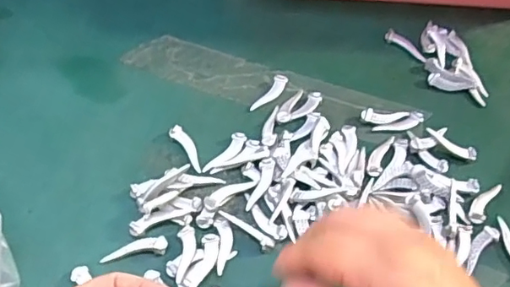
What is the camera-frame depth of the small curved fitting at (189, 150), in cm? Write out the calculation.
Edge pixels: (169, 129), (201, 171)
Actual size parallel to the image plane: about 3.6 cm
Size in pixels = sqrt((201 - 169)^2 + (171 - 129)^2) = 53 px
Focal length: about 520 px
Depth = focal length * actual size / size in pixels = 520 * 3.6 / 53 = 35.3 cm
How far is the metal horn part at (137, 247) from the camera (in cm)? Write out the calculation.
Edge pixels: (100, 259), (166, 249)
Actual size parallel to the image plane: about 3.9 cm
Size in pixels = sqrt((166 - 100)^2 + (259 - 249)^2) = 67 px
Depth = focal length * actual size / size in pixels = 520 * 3.9 / 67 = 30.3 cm
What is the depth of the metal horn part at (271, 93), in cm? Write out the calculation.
Edge pixels: (280, 74), (251, 111)
Actual size parallel to the image plane: about 3.5 cm
Size in pixels = sqrt((280 - 251)^2 + (111 - 74)^2) = 47 px
Depth = focal length * actual size / size in pixels = 520 * 3.5 / 47 = 38.7 cm
